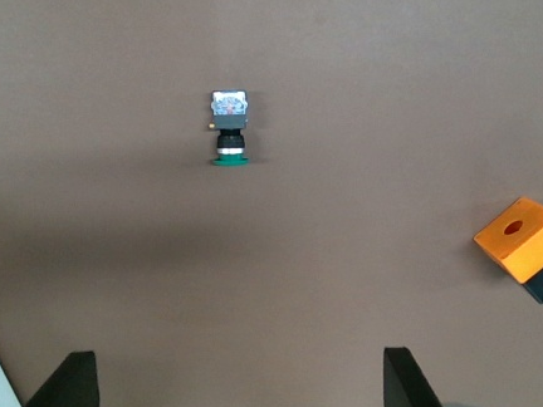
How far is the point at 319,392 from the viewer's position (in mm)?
606

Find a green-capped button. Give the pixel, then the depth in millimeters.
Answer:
[231,135], 504 millimeters

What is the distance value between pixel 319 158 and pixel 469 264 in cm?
21.3

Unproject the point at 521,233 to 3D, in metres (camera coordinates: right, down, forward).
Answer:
(0.253, 0.030, 0.493)

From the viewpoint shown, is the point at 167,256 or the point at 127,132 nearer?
the point at 127,132

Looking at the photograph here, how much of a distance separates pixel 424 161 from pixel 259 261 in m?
0.22

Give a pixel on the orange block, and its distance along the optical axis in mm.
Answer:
[534, 248], 476 mm

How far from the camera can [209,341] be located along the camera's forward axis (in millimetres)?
590

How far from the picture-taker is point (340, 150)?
1.732 ft

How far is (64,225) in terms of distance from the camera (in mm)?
556

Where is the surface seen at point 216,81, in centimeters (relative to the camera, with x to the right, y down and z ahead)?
(-5.8, -13.0, 51.2)

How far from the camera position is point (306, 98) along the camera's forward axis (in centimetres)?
51.5

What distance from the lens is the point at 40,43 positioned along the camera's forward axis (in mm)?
504

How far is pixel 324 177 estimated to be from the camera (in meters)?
0.54

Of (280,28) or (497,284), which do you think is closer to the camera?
(280,28)

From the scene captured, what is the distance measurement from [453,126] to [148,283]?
385mm

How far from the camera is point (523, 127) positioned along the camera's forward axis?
0.52m

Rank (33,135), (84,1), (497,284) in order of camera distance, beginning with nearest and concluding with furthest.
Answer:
1. (84,1)
2. (33,135)
3. (497,284)

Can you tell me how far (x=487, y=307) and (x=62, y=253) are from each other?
1.637 ft
